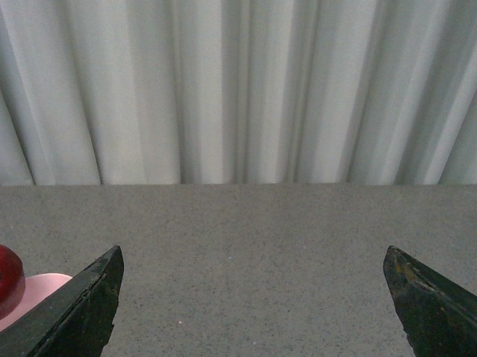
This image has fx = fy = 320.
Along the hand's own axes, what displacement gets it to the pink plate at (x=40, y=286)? left 23.9 centimetres, down 24.6 centimetres, forward 20.5 centimetres
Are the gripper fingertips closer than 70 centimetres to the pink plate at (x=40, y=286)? yes
